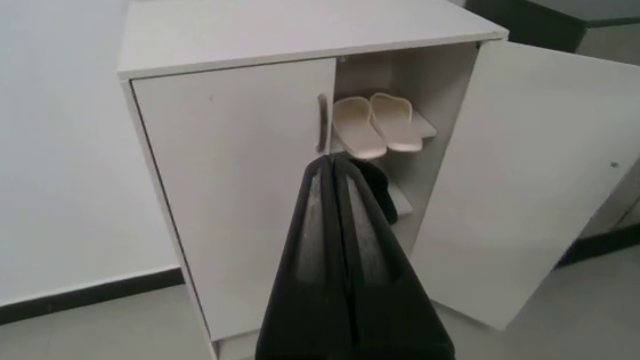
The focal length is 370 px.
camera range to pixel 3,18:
596 mm
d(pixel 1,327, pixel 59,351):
198 mm
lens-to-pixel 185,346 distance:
1007 mm
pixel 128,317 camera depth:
1047 mm
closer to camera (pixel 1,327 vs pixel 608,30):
pixel 608,30
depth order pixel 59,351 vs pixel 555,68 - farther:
pixel 59,351
